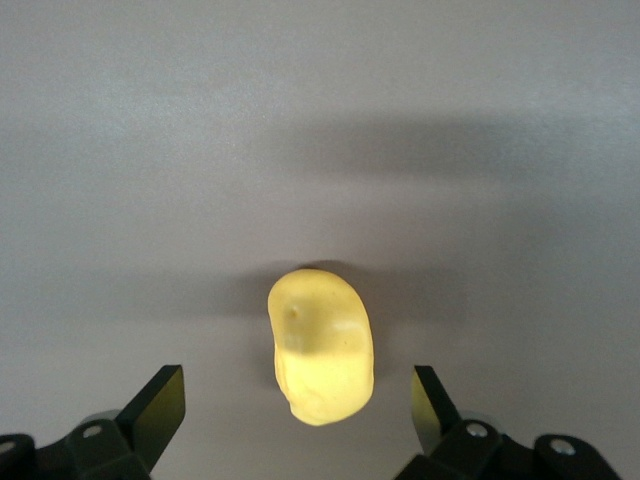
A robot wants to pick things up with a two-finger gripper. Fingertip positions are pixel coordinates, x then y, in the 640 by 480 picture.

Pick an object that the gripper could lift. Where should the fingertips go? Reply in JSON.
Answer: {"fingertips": [[259, 339], [390, 332]]}

